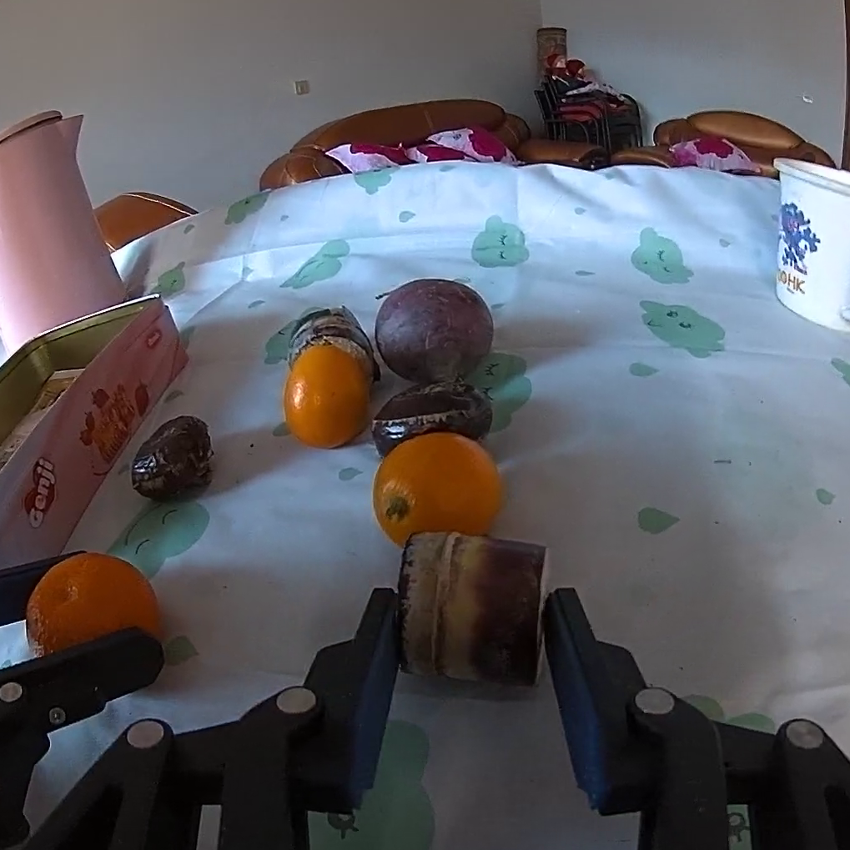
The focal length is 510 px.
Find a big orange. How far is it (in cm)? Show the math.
Position in the image: (438, 481)
Endpoints: (373, 494), (500, 478)
Size in the image = sqrt((500 - 373)^2 + (494 - 478)^2) = 128 px
Real size ≈ 3.6 cm
Depth = focal length * real size / size in the image = 510 * 3.6 / 128 = 14.3 cm
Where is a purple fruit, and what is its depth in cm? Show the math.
Position in the image: (433, 327)
Endpoints: (374, 330), (493, 330)
Size in the image = 493 - 374 = 119 px
Real size ≈ 5.0 cm
Depth = focal length * real size / size in the image = 510 * 5.0 / 119 = 21.4 cm
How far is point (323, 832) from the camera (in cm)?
9.5
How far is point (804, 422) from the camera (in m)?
0.188
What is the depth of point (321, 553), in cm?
16.1
